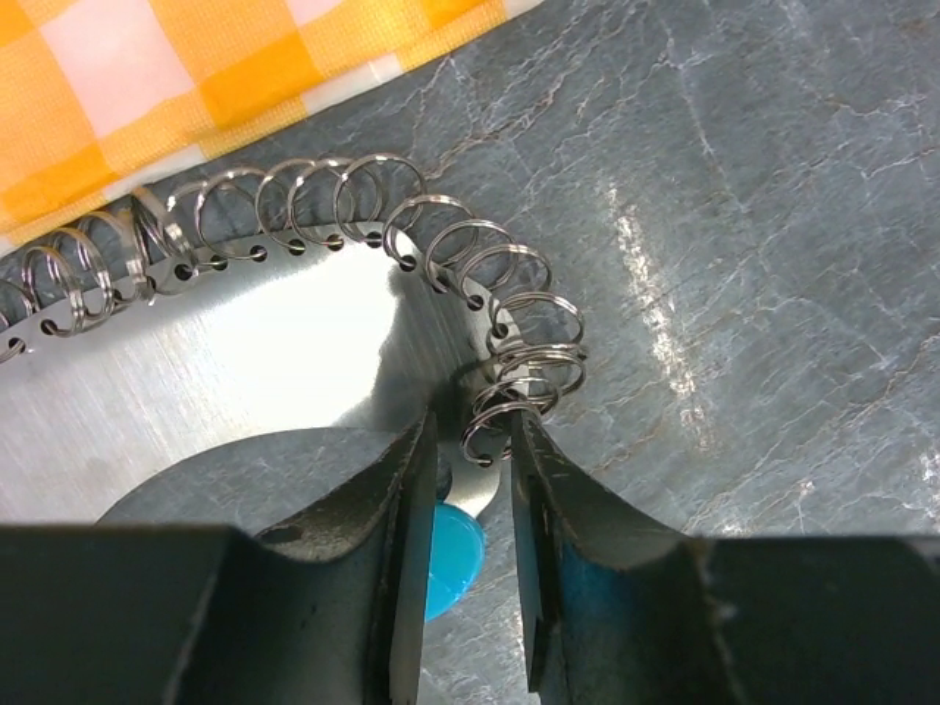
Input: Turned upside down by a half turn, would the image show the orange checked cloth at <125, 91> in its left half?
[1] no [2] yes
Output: 1
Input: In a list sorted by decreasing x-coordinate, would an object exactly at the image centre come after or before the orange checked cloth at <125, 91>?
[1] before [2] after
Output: 1
